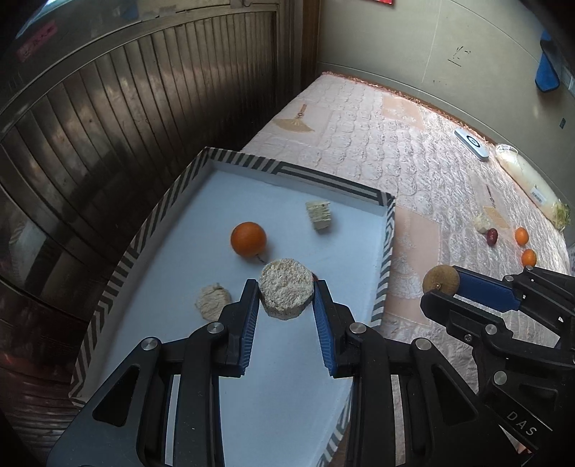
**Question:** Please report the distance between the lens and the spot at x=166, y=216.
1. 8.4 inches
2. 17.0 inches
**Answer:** 1

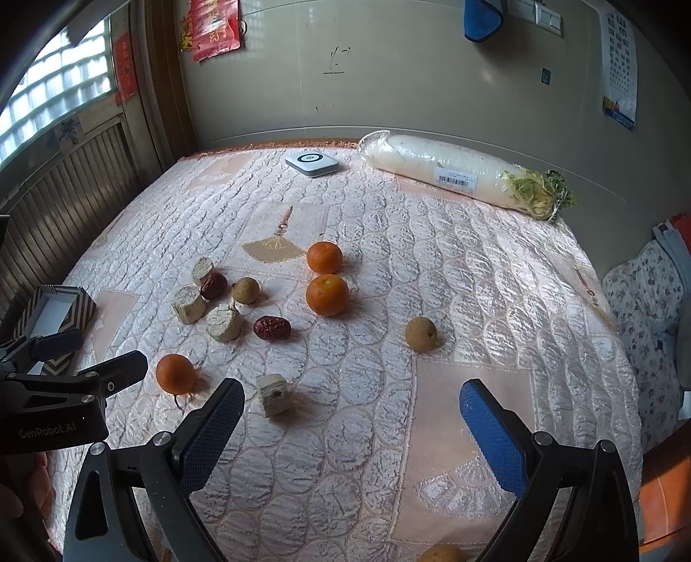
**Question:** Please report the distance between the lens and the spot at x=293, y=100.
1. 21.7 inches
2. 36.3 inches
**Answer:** 1

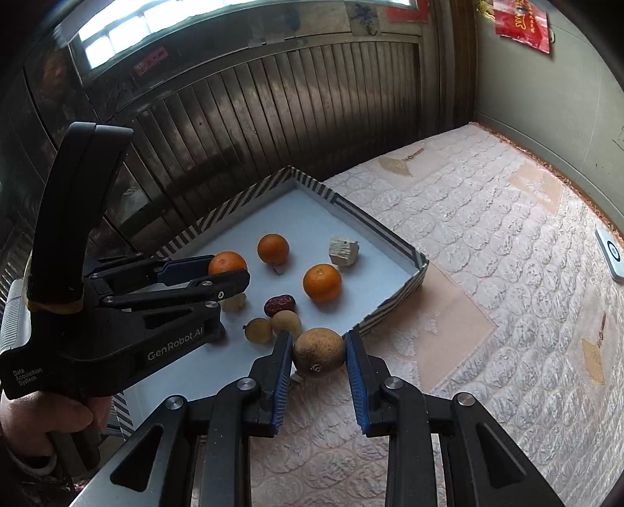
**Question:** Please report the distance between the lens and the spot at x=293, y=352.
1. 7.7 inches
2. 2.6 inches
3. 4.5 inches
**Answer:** 3

